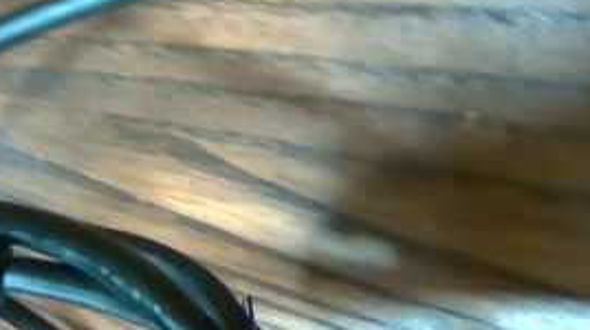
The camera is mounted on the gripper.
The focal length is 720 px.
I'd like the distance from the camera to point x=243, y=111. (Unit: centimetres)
11.3 cm

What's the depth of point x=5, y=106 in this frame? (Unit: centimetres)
13.7 cm

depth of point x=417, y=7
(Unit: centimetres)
9.4 cm

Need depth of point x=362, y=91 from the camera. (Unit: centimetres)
10.2 cm

